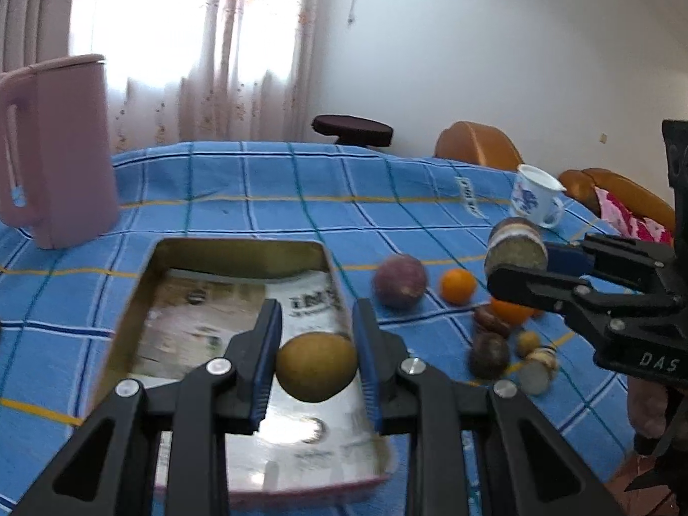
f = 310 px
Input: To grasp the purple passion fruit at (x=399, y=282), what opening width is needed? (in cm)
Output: ~4.8 cm.
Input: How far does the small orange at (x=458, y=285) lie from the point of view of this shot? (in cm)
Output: ~27.0 cm.
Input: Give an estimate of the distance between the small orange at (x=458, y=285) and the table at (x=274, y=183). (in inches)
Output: ~11.2 in.
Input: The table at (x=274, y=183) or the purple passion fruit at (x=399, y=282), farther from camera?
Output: The table.
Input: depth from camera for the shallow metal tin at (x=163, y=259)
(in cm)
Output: ~24.7 cm.
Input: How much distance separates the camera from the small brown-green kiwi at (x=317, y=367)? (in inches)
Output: ~3.6 in.
